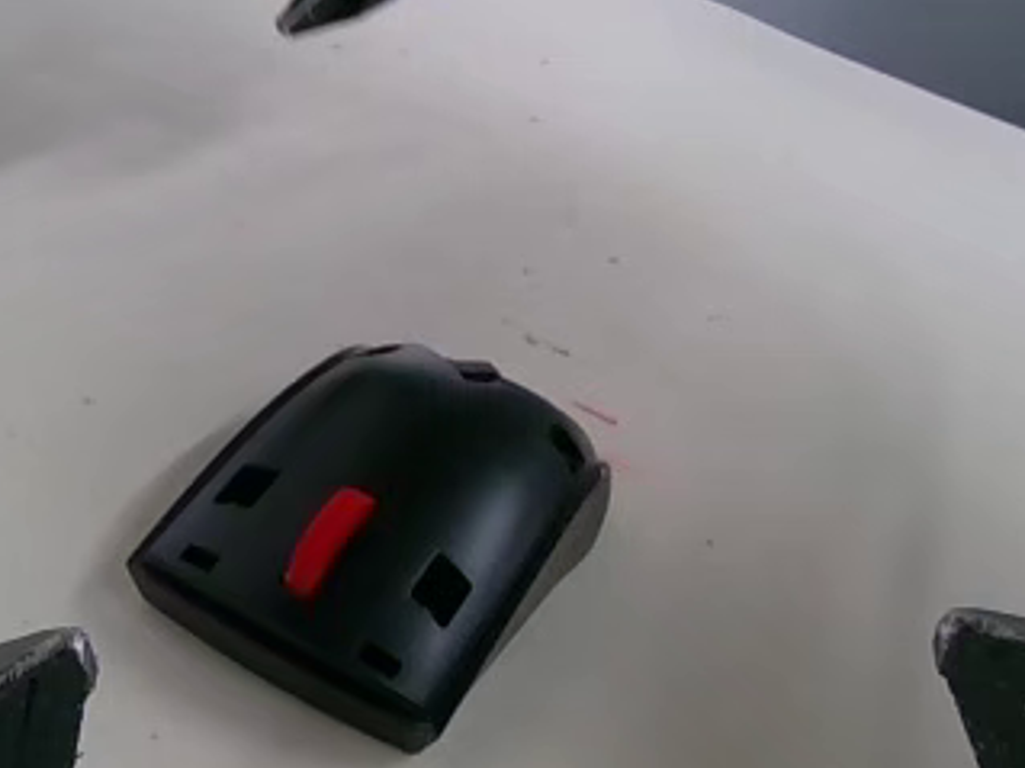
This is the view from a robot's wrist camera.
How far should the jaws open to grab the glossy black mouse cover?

2.2 inches

